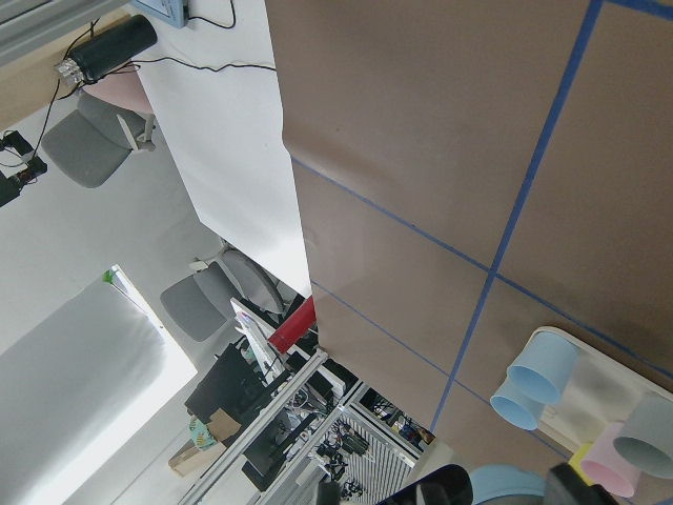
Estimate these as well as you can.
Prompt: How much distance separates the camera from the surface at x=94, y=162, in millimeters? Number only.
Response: 2352

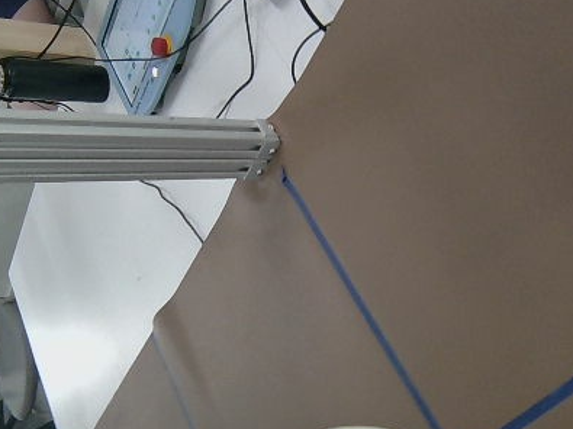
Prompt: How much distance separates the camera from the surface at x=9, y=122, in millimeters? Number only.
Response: 558

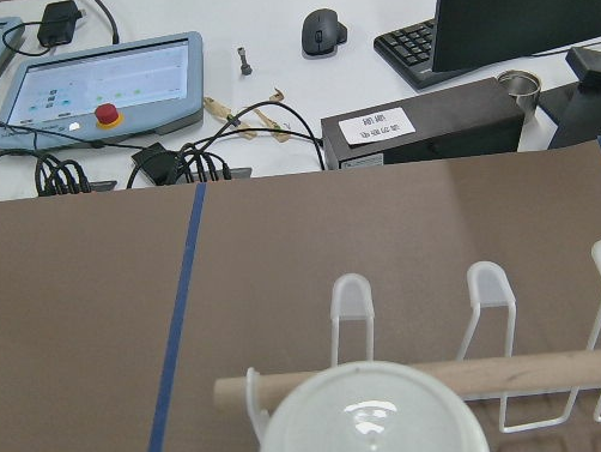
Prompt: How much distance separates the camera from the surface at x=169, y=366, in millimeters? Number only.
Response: 435

